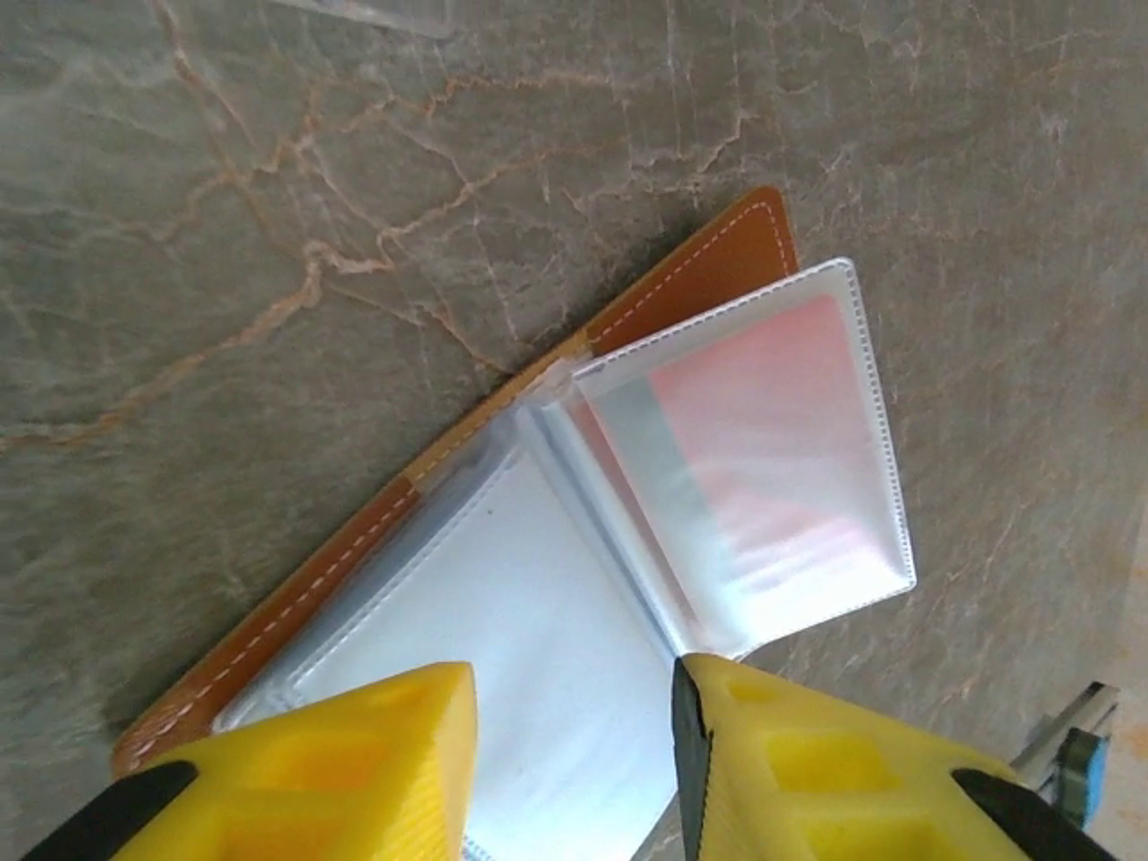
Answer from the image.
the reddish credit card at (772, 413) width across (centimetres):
4.9
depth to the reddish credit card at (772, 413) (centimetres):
14.0
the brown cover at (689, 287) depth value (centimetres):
14.6
